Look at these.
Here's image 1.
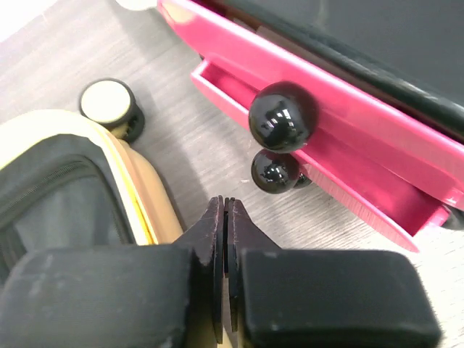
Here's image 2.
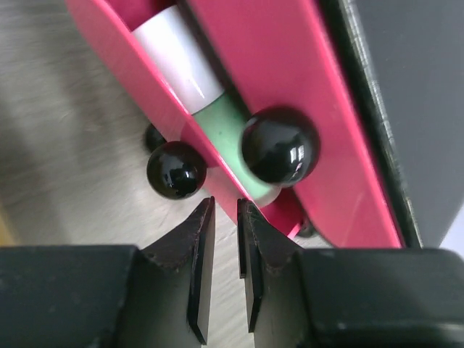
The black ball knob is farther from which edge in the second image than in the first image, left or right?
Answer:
right
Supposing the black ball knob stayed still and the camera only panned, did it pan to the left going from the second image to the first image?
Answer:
yes
